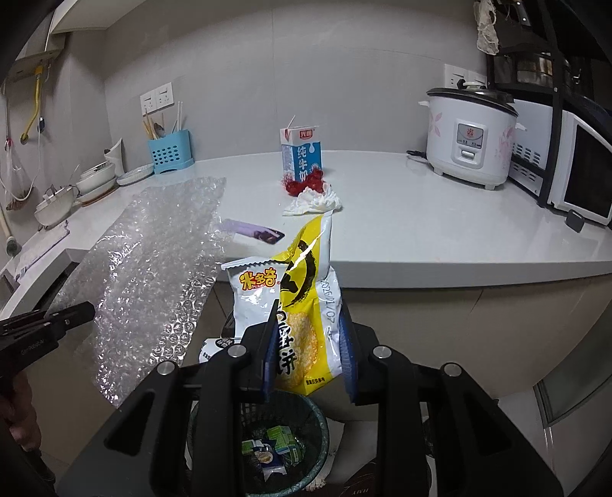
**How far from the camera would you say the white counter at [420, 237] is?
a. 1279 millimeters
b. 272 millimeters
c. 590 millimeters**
b.

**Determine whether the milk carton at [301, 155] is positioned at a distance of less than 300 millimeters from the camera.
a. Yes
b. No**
b.

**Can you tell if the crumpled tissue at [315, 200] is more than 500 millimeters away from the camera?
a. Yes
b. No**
b.

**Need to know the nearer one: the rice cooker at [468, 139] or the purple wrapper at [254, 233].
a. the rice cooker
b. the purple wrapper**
b.

